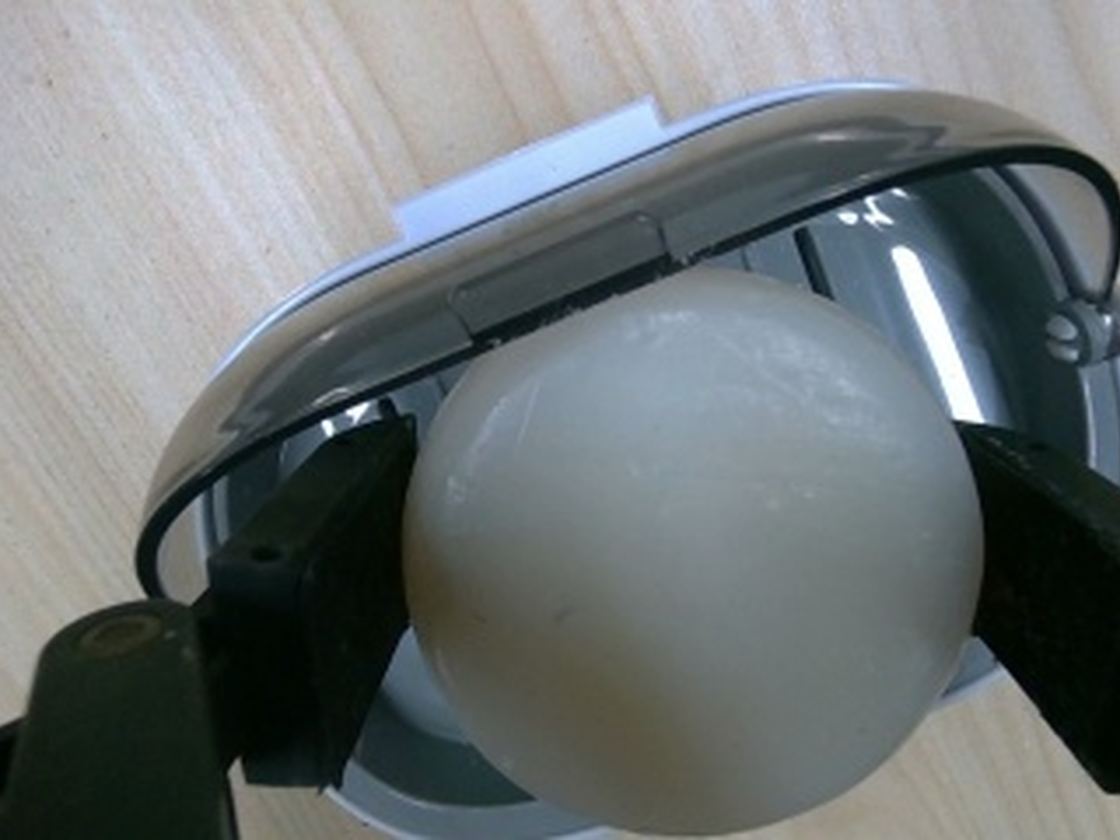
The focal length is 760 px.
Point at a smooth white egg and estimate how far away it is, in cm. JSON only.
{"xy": [694, 526], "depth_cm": 7.7}
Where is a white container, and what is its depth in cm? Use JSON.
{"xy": [561, 166], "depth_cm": 13.3}
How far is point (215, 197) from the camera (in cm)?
13.3
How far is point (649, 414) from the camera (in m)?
0.075
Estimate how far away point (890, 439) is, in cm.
7.7
